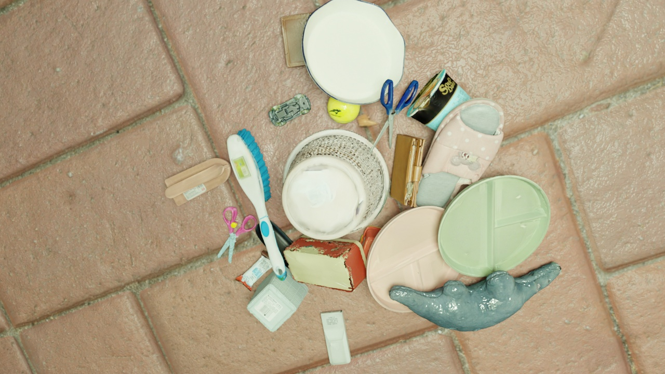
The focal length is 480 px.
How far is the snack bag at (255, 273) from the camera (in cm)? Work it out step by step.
Opposite edges: (266, 252), (237, 281)
Real span parallel to the image plane ≈ 9.0 cm
Apparent span = √((266 − 237)² + (281 − 252)²) = 41 px
Distance = focal length × real span / apparent span = 480 × 9.0 / 41 = 105.4 cm
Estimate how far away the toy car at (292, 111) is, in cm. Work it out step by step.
Opposite edges: (270, 119), (309, 99)
Real span parallel to the image plane ≈ 9.1 cm
Apparent span = √((309 − 270)² + (119 − 99)²) = 44 px
Distance = focal length × real span / apparent span = 480 × 9.1 / 44 = 99.3 cm
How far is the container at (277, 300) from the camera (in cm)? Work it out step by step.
Opposite edges: (304, 283), (264, 326)
Real span parallel to the image plane ≈ 12.4 cm
Apparent span = √((304 − 264)² + (326 − 283)²) = 59 px
Distance = focal length × real span / apparent span = 480 × 12.4 / 59 = 100.9 cm
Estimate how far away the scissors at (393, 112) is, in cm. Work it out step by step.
Opposite edges: (386, 80), (372, 151)
Real span parallel to the image plane ≈ 14.1 cm
Apparent span = √((386 − 372)² + (151 − 80)²) = 72 px
Distance = focal length × real span / apparent span = 480 × 14.1 / 72 = 94.0 cm
